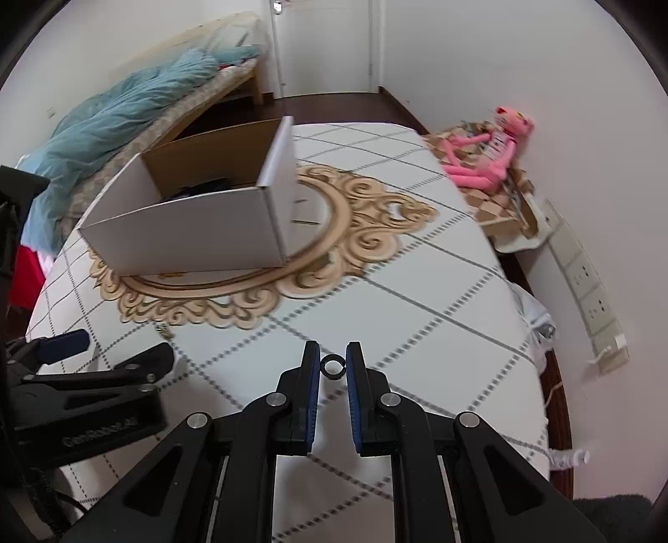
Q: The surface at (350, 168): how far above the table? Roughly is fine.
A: about 0 cm
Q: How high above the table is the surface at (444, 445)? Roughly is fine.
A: about 7 cm
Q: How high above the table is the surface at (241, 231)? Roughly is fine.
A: about 4 cm
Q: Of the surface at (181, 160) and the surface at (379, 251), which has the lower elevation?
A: the surface at (379, 251)
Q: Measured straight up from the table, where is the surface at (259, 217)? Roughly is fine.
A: about 5 cm
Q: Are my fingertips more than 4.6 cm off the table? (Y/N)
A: N
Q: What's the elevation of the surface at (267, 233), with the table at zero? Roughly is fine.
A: about 4 cm
